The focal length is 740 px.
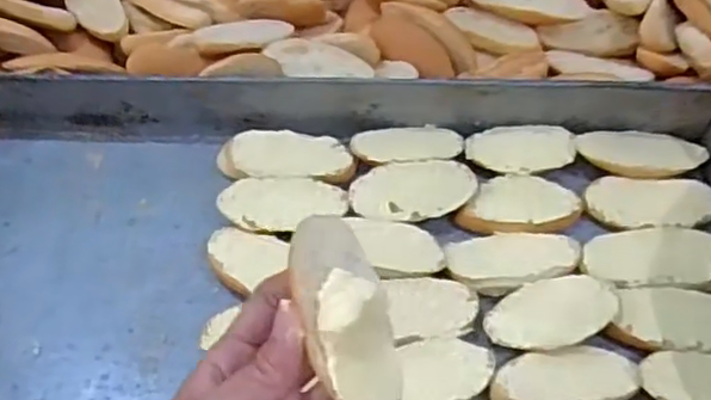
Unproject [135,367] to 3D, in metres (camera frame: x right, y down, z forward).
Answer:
(-0.144, 0.108, 0.477)

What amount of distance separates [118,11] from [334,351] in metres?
0.410

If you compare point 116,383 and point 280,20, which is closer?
point 116,383

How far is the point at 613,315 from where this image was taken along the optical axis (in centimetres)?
48.4

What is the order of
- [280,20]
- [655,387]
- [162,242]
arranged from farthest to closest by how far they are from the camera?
[280,20], [162,242], [655,387]

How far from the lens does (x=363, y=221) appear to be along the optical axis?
0.522m

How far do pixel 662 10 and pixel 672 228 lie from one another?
0.611 ft

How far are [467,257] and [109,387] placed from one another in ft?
0.813

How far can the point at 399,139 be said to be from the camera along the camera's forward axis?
21.96 inches

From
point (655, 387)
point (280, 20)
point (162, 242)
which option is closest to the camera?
point (655, 387)

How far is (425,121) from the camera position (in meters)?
0.559

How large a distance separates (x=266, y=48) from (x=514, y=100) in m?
0.187

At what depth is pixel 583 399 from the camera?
1.502ft

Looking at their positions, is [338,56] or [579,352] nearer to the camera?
[579,352]

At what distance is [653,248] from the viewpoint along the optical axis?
51.7 centimetres

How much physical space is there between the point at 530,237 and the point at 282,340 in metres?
0.282

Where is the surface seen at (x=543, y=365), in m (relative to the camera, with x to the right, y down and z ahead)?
(0.112, 0.100, 0.472)

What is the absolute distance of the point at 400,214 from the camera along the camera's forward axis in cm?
52.4

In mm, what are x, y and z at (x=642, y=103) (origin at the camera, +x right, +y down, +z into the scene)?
(202, -70, 548)

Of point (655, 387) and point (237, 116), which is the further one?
point (237, 116)

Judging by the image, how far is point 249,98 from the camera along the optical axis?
547 millimetres

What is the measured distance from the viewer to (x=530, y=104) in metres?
0.553

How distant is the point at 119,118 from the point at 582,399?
1.224ft
